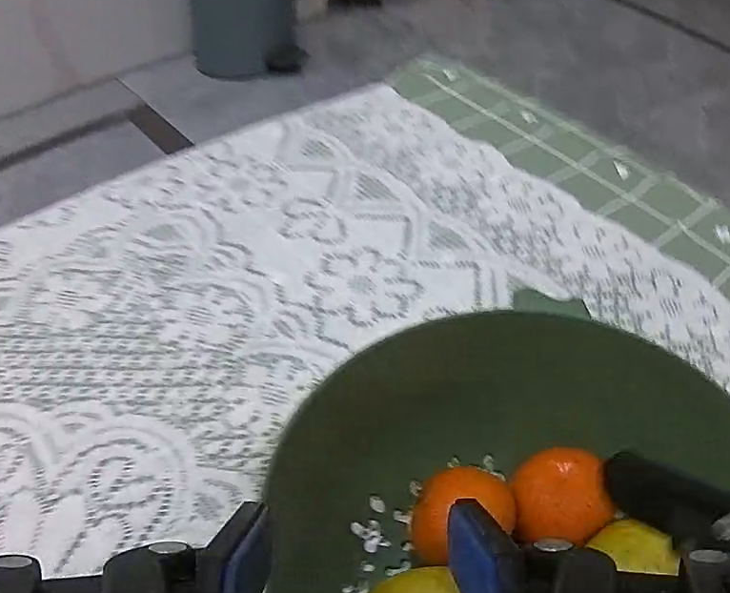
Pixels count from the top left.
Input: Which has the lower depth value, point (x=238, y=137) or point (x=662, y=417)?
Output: point (x=662, y=417)
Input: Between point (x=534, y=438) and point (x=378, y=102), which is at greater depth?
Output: point (x=378, y=102)
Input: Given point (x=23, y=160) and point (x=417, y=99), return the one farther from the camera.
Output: point (x=23, y=160)
